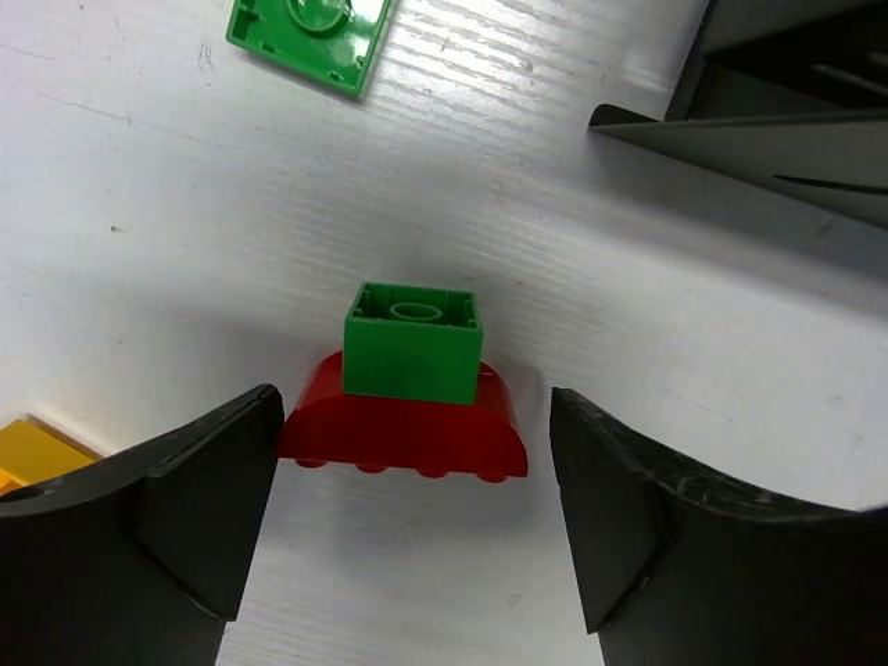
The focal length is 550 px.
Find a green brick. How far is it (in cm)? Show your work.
Location: (414, 339)
Endpoints: (344, 336), (481, 349)
Size in pixels = √((481 - 344)² + (349 - 336)²) = 138 px
Physical size ≈ 3.1 cm
Distance from the camera = focal length × physical size / size in pixels = 550 × 3.1 / 138 = 12.4 cm
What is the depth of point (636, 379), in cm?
16.2
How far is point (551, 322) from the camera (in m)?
0.156
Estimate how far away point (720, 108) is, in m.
0.129
